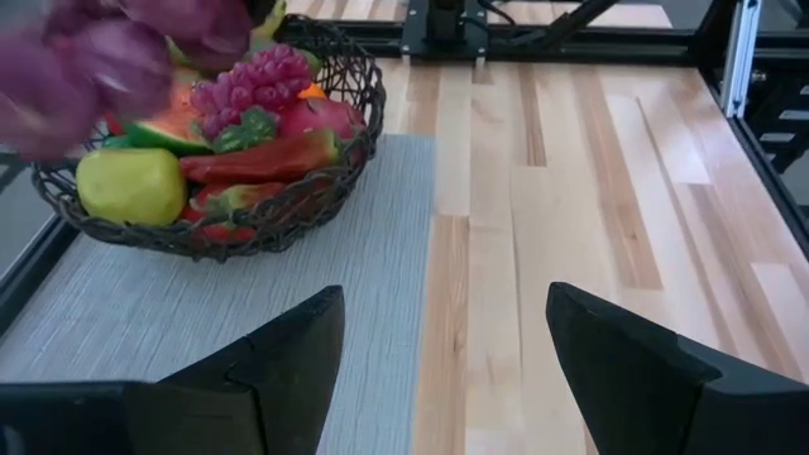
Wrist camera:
(1) What distance along the pointing axis separates the jaws from the yellow-green apple at pixel (130,186) in meters?
Solution: I'd say 0.201 m.
(2) What lateral offset separates the yellow-green apple at pixel (130,186) from the gripper's fingertips in meters?
Solution: Roughly 0.220 m to the left for the yellow-green apple at pixel (130,186).
